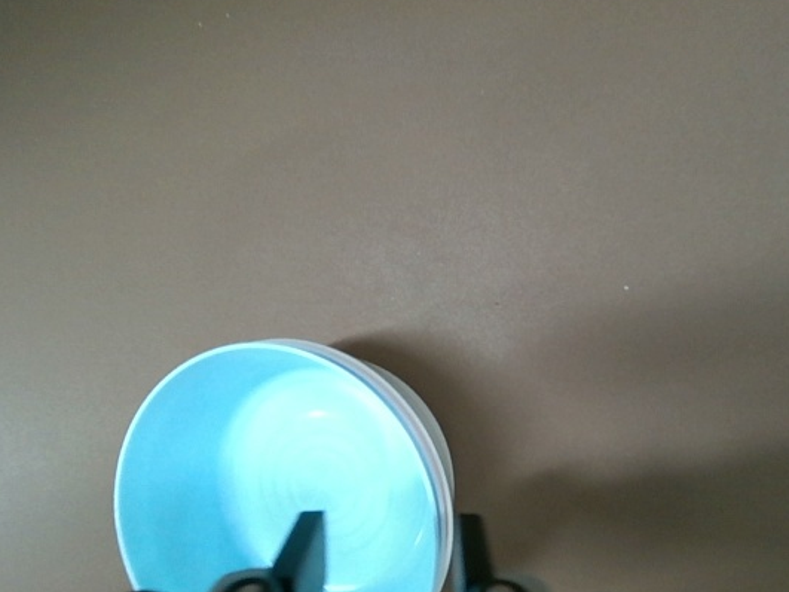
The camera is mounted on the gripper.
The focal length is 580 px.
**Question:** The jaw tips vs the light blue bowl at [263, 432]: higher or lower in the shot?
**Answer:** In the shot, the jaw tips appear lower than the light blue bowl at [263, 432].

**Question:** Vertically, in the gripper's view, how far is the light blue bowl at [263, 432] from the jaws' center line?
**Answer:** In the tool frame, the up-or-down offset from the tool line to the light blue bowl is 1.3 centimeters up.

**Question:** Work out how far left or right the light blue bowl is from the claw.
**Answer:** Seen from the wrist camera, the light blue bowl is offset from the fingertips by 5.6 centimeters left.

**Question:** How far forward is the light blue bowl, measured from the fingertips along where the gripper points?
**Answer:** Counting only the direction the gripper points, the light blue bowl is ahead of the jaw tips by 7.1 centimeters.

